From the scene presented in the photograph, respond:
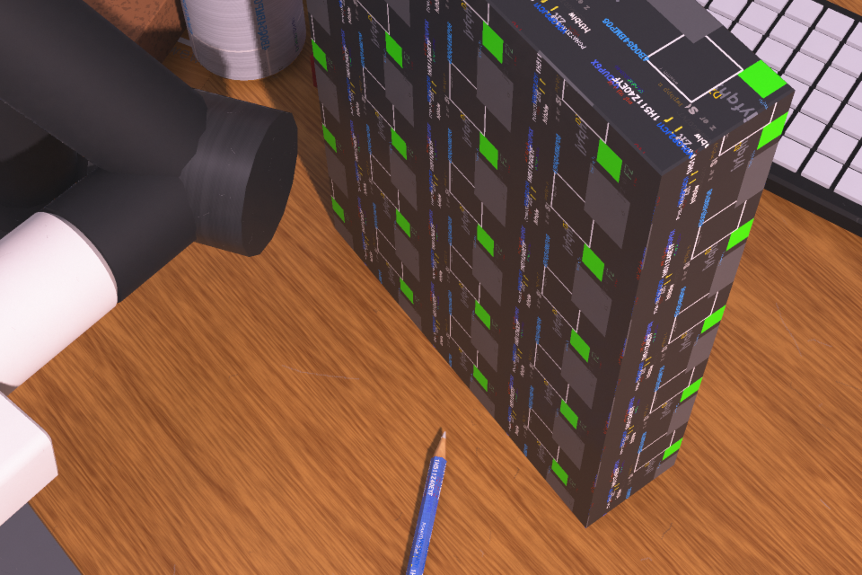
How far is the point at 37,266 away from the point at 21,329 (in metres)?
0.03

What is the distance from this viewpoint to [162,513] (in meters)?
0.68

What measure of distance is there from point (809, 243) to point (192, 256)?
12.70 inches

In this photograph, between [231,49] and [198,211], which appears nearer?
[198,211]

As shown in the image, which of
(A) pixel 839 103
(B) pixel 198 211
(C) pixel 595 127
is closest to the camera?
(C) pixel 595 127

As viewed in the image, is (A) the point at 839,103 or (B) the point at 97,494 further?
(A) the point at 839,103

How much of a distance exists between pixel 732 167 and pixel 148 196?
26.4 centimetres

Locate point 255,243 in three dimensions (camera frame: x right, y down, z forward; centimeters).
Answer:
(-7.9, -2.0, 64.3)

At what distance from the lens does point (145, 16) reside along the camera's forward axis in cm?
78.6

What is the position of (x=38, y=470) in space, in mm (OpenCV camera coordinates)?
(-153, 71, 557)

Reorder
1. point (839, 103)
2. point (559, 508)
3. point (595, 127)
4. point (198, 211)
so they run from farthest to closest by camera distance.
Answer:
point (839, 103)
point (559, 508)
point (198, 211)
point (595, 127)

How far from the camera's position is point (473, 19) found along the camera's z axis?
47.8 cm

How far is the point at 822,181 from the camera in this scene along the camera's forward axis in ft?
2.45

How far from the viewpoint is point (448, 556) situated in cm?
66.2

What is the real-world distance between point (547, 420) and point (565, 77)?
8.81 inches

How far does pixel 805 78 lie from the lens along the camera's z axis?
2.570ft

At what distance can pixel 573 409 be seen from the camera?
0.60 meters

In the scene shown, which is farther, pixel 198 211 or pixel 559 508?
pixel 559 508

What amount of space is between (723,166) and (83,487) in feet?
1.22

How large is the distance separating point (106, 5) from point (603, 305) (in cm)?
40.2

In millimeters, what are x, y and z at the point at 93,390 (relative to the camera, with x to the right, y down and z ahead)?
(-167, 51, 709)

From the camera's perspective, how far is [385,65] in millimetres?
568

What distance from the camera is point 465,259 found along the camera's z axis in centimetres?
61.0
